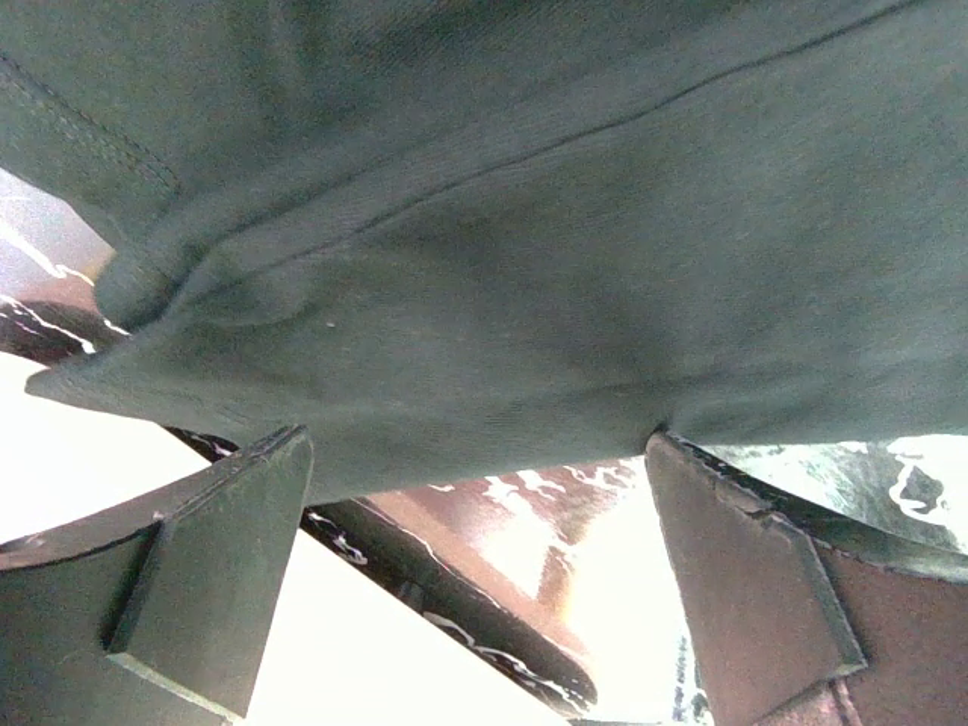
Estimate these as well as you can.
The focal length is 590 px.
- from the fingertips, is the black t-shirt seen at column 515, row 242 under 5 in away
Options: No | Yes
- Yes
